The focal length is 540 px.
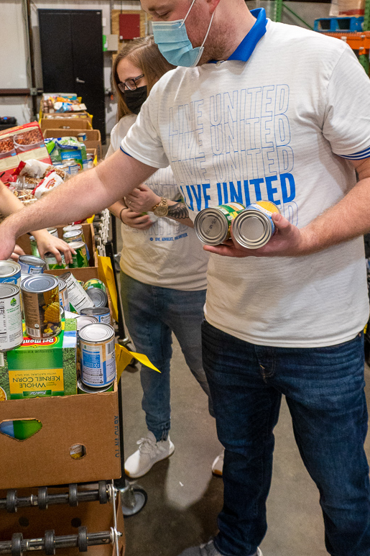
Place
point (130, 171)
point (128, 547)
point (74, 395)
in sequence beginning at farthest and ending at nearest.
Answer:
point (128, 547)
point (130, 171)
point (74, 395)

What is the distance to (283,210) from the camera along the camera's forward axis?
4.20 ft

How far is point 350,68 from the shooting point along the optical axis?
3.83ft

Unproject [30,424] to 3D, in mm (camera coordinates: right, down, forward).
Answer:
(-330, 311, 1162)

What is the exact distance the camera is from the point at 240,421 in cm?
164

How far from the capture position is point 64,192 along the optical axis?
1530mm

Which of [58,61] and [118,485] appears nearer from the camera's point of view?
[118,485]

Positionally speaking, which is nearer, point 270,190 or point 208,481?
point 270,190

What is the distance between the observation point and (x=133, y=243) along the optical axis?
2.08 m

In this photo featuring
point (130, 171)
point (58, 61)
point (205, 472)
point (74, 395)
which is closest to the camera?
point (74, 395)

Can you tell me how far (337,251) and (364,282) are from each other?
15 centimetres

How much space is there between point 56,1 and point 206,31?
9209 millimetres

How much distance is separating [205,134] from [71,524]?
3.83 feet

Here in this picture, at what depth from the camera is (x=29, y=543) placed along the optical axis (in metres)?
1.14

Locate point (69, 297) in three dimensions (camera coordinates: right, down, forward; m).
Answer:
(-0.33, 0.05, 1.54)

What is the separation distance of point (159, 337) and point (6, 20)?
347 inches

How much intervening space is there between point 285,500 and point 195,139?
167cm

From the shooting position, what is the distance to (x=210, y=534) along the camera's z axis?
2163 mm

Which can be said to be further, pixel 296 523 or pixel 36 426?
pixel 296 523

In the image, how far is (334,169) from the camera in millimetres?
1276

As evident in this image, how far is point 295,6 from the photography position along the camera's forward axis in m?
9.01

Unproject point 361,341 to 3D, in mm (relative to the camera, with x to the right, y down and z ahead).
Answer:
(475, 169, 1448)

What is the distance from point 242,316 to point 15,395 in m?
0.61
